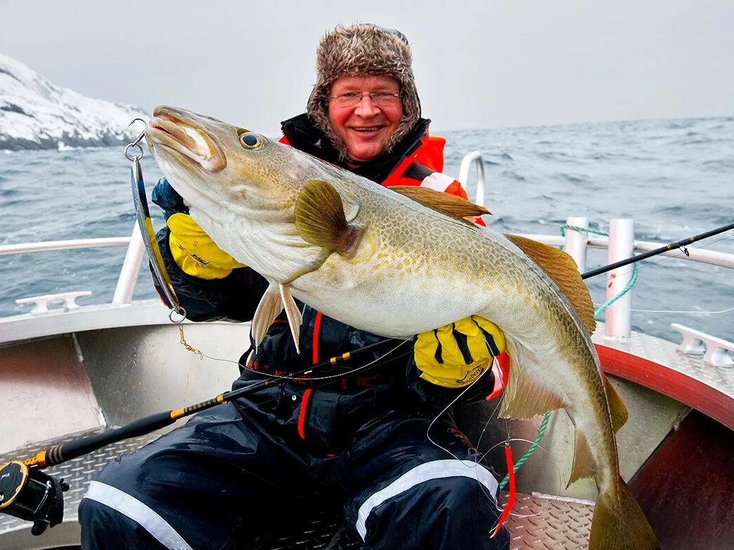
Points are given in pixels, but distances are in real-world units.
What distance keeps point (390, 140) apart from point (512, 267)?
127 centimetres

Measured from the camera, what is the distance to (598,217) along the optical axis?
1366cm

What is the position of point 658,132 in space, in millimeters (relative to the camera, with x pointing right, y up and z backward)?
(17287, 8464, -36256)

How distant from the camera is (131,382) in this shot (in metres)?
4.23

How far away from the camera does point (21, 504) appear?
2.35m

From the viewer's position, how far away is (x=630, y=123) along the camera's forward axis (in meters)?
55.3

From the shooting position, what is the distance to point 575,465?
2245 mm

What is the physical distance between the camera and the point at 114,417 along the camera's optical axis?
13.8ft

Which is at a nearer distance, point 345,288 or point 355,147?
point 345,288

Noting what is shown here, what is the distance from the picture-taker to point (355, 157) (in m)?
3.08

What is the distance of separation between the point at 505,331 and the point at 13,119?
86.3 metres

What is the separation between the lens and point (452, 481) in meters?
2.21

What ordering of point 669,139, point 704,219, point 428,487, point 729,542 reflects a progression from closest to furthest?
point 428,487 → point 729,542 → point 704,219 → point 669,139

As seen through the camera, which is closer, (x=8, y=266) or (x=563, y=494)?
(x=563, y=494)

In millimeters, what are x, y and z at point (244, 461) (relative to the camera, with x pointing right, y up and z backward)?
(-525, -802, -2513)

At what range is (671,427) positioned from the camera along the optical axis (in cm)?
328

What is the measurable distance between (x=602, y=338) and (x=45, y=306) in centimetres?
372

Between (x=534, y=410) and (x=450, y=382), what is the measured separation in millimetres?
340

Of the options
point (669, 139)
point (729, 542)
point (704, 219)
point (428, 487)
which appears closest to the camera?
point (428, 487)

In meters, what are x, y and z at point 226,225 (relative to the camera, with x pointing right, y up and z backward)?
(-0.43, 0.15, -1.80)

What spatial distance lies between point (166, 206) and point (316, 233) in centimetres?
97

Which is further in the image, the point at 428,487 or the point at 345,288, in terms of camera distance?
the point at 428,487

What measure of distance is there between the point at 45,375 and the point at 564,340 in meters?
3.60
